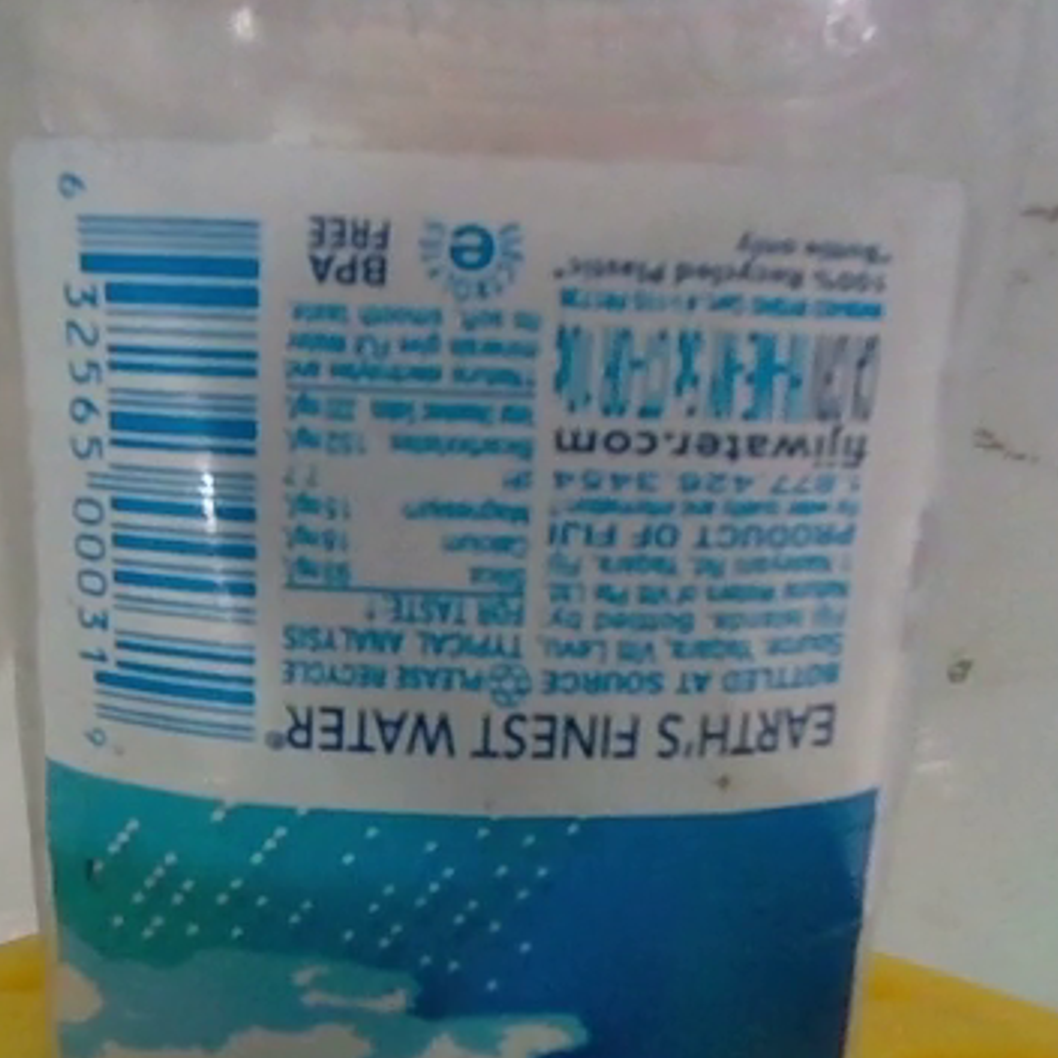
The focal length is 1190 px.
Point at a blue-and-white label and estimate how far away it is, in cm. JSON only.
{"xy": [464, 551], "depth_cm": 5.2}
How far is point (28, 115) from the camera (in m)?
0.096
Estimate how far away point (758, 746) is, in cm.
5.5
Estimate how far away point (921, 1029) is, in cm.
7.2
